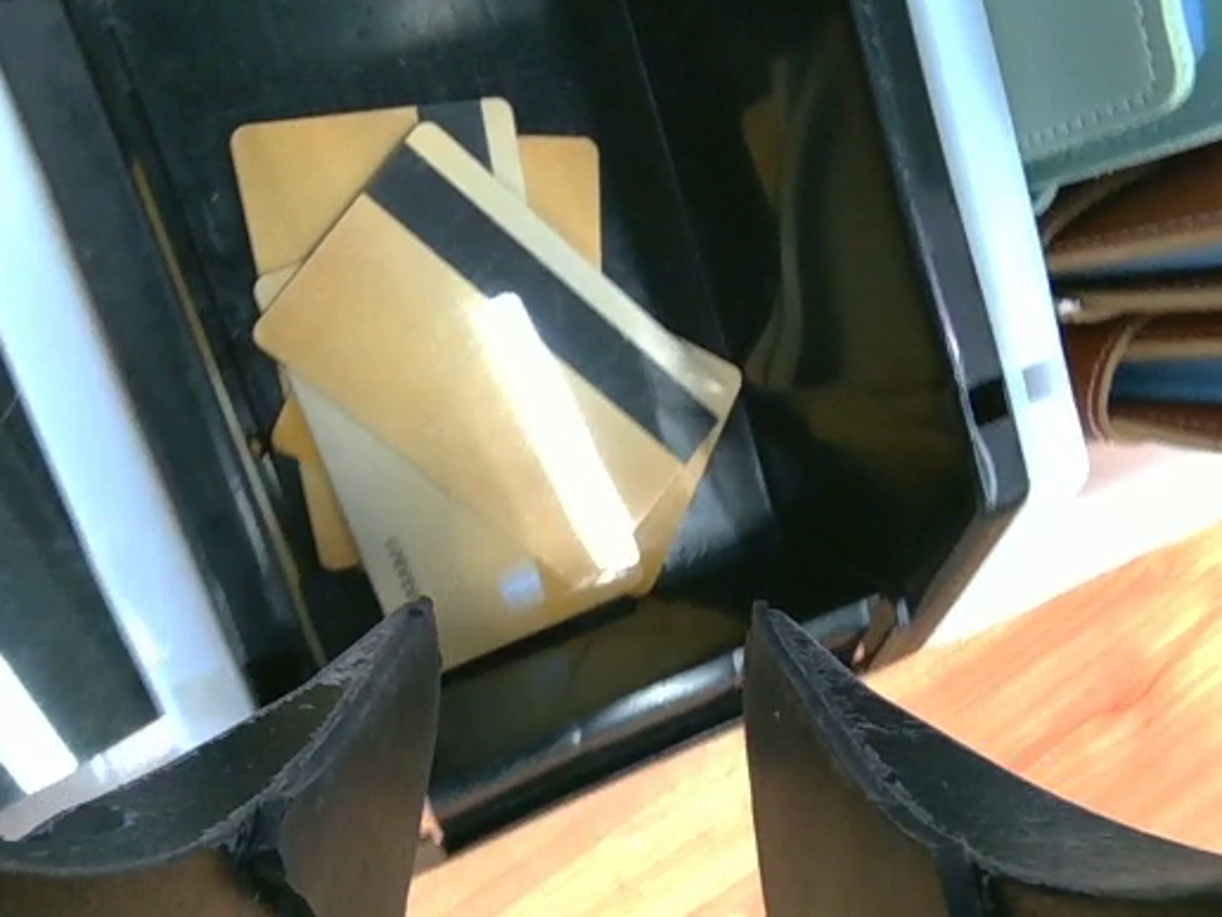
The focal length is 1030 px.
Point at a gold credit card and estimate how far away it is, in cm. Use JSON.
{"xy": [453, 325], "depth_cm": 20.4}
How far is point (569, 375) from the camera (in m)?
0.211
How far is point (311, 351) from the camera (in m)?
0.197
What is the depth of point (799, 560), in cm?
21.8
